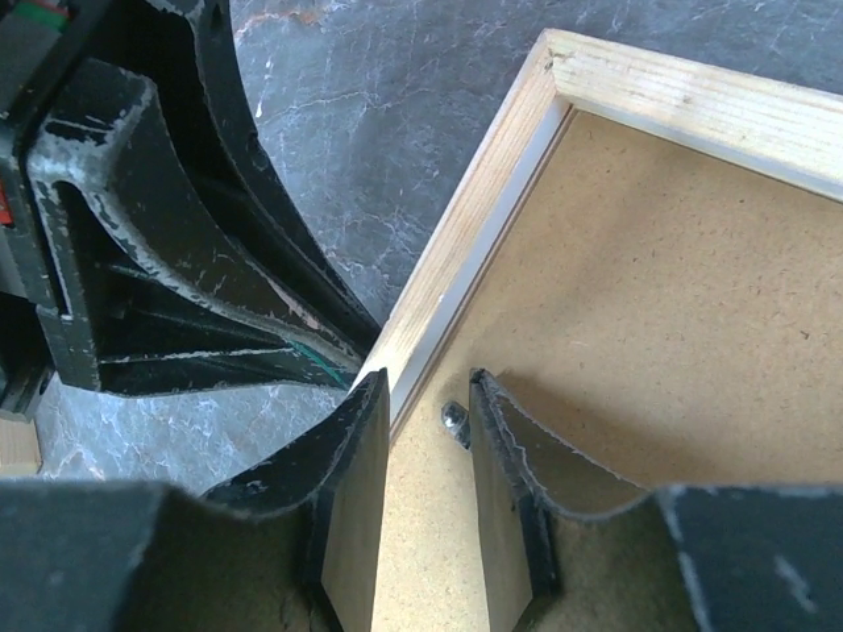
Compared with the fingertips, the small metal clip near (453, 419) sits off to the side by 7mm right.
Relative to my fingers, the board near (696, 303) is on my right.
